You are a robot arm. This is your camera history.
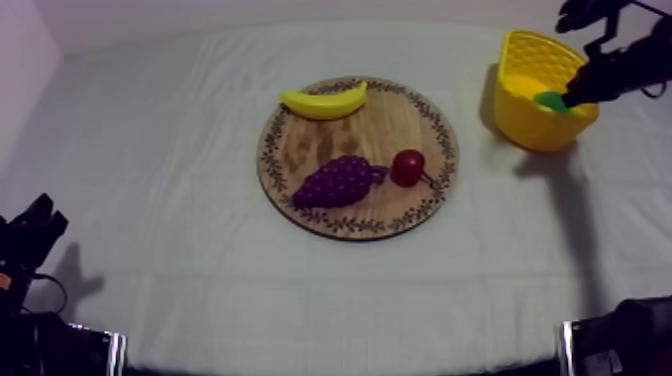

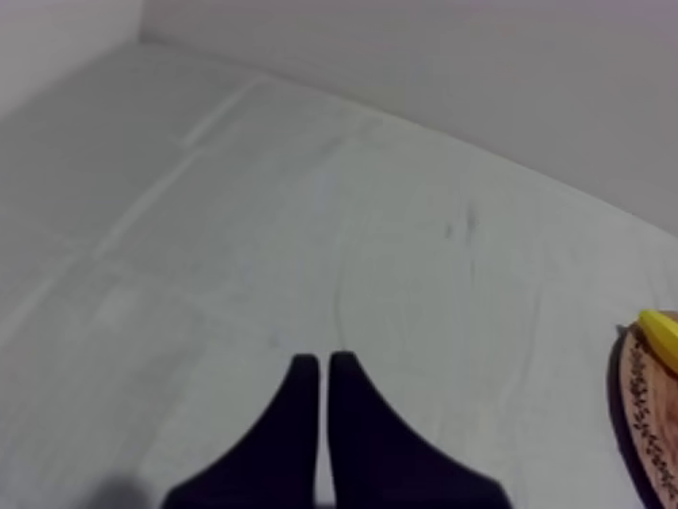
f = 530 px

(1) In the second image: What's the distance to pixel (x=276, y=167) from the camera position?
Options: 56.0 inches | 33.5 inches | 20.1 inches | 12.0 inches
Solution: 20.1 inches
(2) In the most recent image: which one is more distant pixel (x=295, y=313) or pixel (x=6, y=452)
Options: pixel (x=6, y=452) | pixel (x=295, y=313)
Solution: pixel (x=295, y=313)
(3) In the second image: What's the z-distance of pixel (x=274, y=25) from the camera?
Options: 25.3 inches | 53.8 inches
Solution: 25.3 inches
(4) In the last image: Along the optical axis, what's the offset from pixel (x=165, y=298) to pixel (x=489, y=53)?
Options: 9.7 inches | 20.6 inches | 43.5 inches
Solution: 9.7 inches
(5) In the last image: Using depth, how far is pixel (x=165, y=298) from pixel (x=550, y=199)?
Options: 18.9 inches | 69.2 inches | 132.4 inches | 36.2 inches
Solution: 18.9 inches
